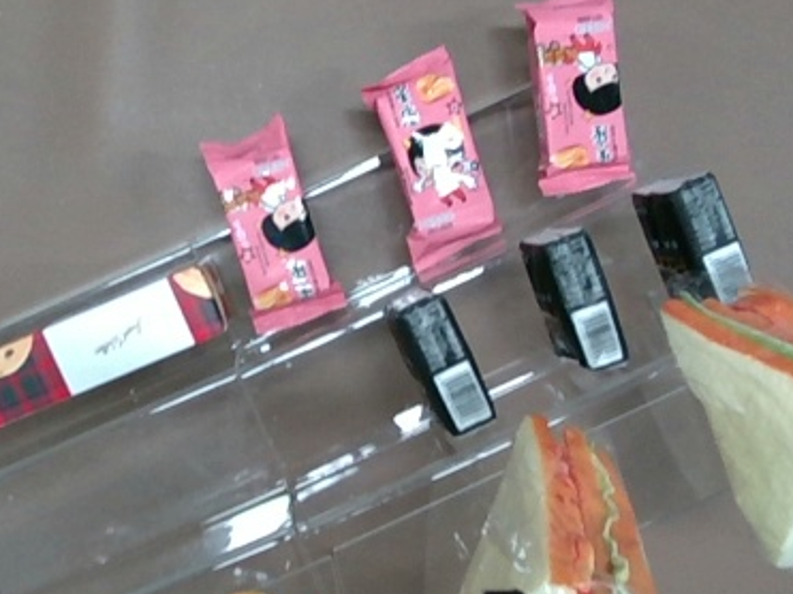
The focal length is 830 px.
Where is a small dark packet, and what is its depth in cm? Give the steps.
Position in the image: (571, 285)
Edges: (550, 229), (599, 368)
Apparent size = √((599 − 550)² + (368 − 229)²) = 147 px
Real size ≈ 7.6 cm
Distance = focal length × real size ÷ apparent size = 830 × 7.6 ÷ 147 = 42.9 cm
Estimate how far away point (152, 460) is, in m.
0.562
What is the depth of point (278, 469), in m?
0.566
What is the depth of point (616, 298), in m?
0.554
